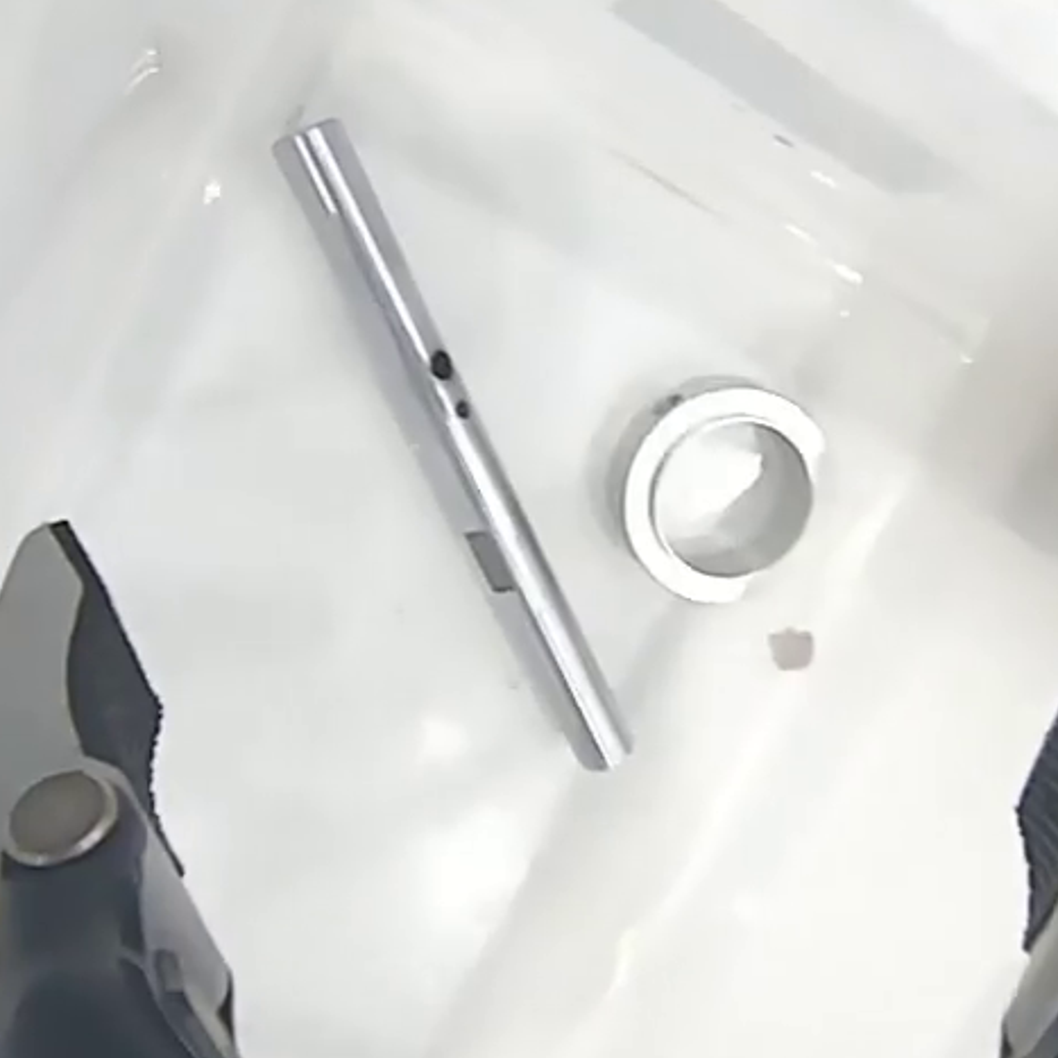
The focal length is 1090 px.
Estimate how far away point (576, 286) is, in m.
0.236
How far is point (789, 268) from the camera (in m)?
0.248
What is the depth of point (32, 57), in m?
0.194
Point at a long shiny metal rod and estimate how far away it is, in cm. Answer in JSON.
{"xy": [322, 164], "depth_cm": 21.2}
